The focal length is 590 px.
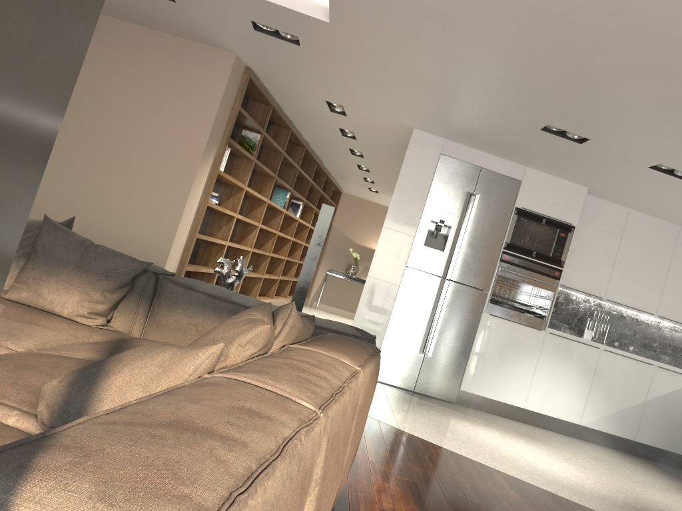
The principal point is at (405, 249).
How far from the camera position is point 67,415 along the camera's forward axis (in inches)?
50.0

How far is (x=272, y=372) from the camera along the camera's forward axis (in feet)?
4.49

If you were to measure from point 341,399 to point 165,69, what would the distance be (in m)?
4.67

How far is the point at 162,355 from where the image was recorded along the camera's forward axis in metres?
1.35

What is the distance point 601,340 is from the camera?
640 centimetres

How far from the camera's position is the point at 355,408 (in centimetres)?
180

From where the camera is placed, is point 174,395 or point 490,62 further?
point 490,62

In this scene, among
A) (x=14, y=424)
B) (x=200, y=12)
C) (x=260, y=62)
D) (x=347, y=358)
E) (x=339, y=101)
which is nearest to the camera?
(x=14, y=424)

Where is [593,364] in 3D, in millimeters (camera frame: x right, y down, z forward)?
(1924, 1180, 5991)

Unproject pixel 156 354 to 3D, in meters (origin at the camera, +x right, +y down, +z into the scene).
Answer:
(-0.58, 0.24, 1.36)

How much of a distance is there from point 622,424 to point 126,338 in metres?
5.08

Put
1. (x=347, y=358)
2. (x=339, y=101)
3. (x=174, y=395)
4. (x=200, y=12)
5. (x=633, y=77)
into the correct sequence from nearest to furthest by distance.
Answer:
(x=174, y=395), (x=347, y=358), (x=633, y=77), (x=200, y=12), (x=339, y=101)

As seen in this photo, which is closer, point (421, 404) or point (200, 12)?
point (200, 12)

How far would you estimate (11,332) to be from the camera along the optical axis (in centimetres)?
205

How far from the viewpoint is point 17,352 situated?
1.89 metres

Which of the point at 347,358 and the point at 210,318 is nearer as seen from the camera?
the point at 347,358

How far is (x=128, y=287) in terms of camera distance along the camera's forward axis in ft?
8.59

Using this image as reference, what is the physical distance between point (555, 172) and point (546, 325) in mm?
1547

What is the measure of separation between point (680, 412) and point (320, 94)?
193 inches

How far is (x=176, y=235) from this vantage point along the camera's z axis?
5.13m

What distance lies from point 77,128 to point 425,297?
3529mm

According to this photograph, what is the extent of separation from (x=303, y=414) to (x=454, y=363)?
4.79 m

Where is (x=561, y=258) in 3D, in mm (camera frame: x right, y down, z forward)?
(1598, 90, 5989)
